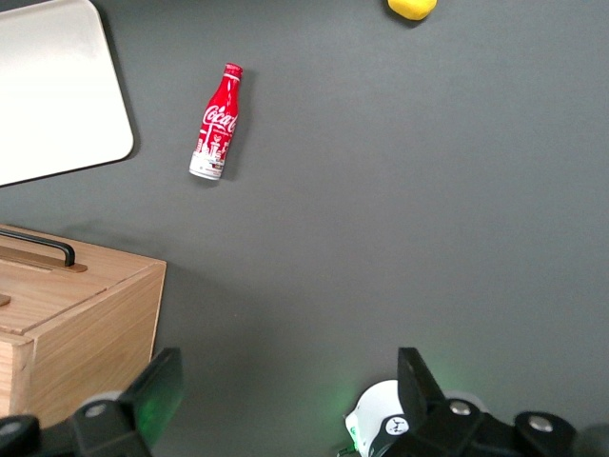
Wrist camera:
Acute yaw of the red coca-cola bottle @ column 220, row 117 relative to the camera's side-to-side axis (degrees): 71°
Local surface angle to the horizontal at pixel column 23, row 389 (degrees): 83°
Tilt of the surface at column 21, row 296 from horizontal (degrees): 88°
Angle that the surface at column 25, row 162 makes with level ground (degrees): 0°
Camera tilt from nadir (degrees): 9°
